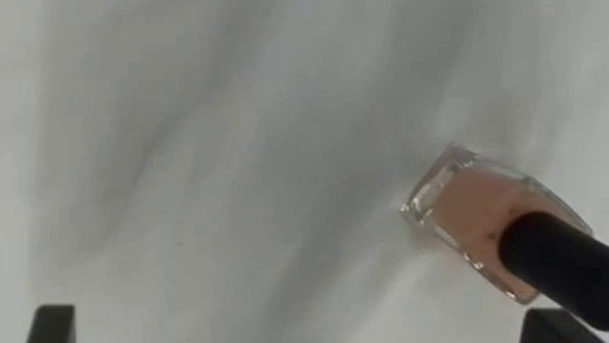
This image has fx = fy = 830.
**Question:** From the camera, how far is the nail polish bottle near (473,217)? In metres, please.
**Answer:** 0.239 metres.

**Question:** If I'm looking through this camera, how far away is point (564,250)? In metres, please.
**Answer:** The depth is 0.214 metres.

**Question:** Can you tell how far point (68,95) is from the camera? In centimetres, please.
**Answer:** It's roughly 22.9 centimetres from the lens.

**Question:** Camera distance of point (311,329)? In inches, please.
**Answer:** I'd say 10.5 inches.

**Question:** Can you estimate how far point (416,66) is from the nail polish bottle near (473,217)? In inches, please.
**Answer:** Best guess: 1.9 inches.

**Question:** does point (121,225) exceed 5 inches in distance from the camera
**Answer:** yes

